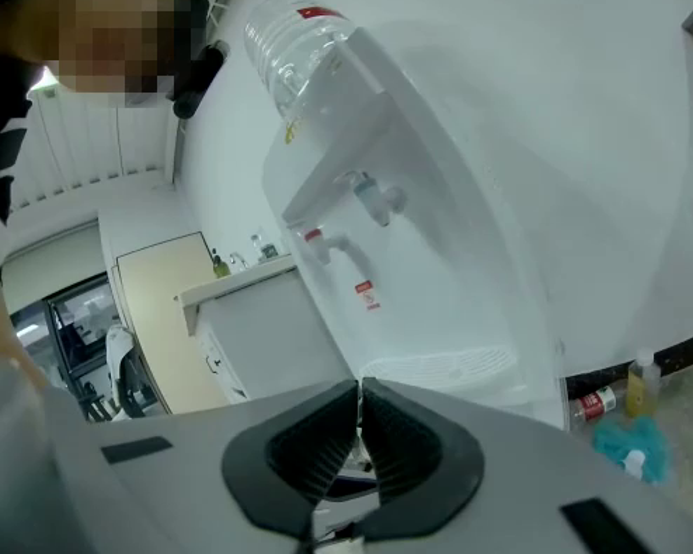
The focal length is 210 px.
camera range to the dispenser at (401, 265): 253mm
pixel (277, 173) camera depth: 307mm
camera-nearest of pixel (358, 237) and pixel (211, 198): pixel (358, 237)
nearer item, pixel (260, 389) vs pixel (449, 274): pixel (449, 274)
